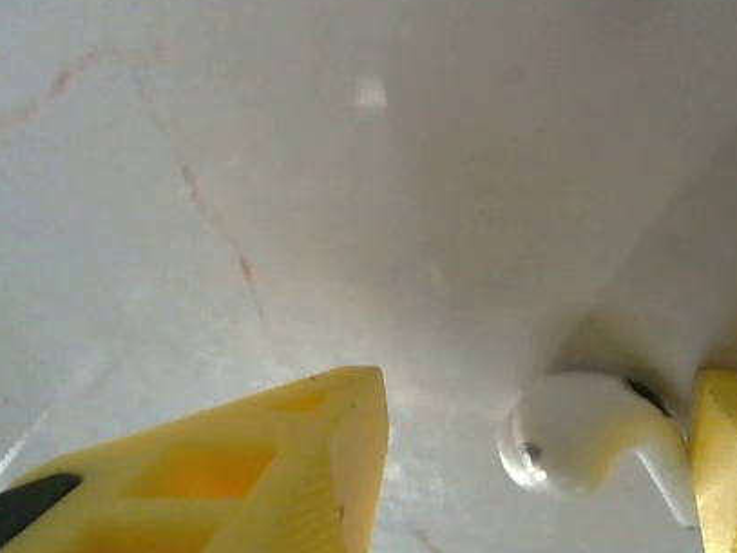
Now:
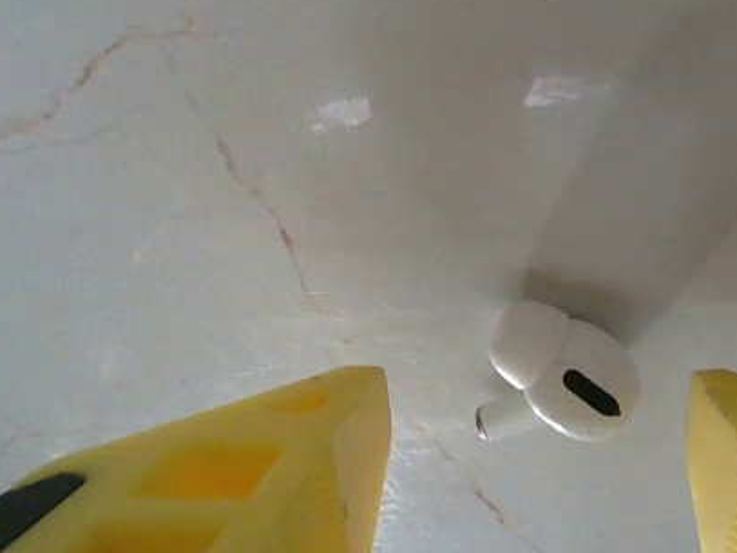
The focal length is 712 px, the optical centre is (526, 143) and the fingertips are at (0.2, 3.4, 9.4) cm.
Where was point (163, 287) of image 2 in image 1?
[126, 299]
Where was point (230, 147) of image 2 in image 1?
[194, 173]
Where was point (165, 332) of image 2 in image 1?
[126, 340]
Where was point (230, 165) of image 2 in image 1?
[194, 190]
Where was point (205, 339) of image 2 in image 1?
[164, 353]
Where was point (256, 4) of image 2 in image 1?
[227, 39]
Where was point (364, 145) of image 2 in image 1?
[337, 186]
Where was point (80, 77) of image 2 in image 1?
[54, 85]
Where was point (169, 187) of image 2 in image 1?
[134, 202]
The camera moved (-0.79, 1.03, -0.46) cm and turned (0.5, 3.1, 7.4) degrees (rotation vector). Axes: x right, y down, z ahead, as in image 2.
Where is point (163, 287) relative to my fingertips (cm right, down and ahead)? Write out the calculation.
Match in image 1: (126, 299)
Lens distortion: small
With the camera's turn undone = (126, 299) rotated by (-0.5, -3.1, -7.4) degrees = (98, 365)
Parallax in y = 365 - 287 = 78 px
Pixels from centre = 365 - 143 = 222 px
Depth = (focal length * move down - pixels from centre * move ahead) / parallax = (712 * 1.03 - 222 * (-0.46)) / 78 = (733.36 - (-102.12)) / 78 = 835.48 / 78 = 10.7 cm
Right of the camera = (x - centre x) * depth / focal length = (163 - 526) * 10.7 / 712 = -5.5 cm
Down from the camera = (y - centre y) * depth / focal length = (287 - 143) * 10.7 / 712 = 2.2 cm
Offset = (right, down, depth) - fingertips = (-5.5, 2.2, 10.7) - (0.2, 3.4, 9.4) = (-5.7, -1.2, 1.3) cm
If I closed now, would that point be between the fingertips? no
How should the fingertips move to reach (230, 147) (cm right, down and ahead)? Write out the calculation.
Match in image 1: (194, 173)
Lens distortion: small
With the camera's turn undone = (194, 173) rotated by (-0.5, -3.1, -7.4) degrees = (153, 226)
Parallax in y = 226 - 147 = 79 px
Pixels from centre = 226 - 143 = 83 px
Depth = (focal length * move down - pixels from centre * move ahead) / parallax = (712 * 1.03 - 83 * (-0.46)) / 79 = (733.36 - (-38.18)) / 79 = 771.54 / 79 = 9.8 cm
Right of the camera = (x - centre x) * depth / focal length = (230 - 526) * 9.8 / 712 = -4.1 cm
Down from the camera = (y - centre y) * depth / focal length = (147 - 143) * 9.8 / 712 = 0.1 cm
Offset = (right, down, depth) - fingertips = (-4.1, 0.1, 9.8) - (0.2, 3.4, 9.4) = (-4.3, -3.3, 0.4) cm
If I closed now, would that point be between the fingertips? no
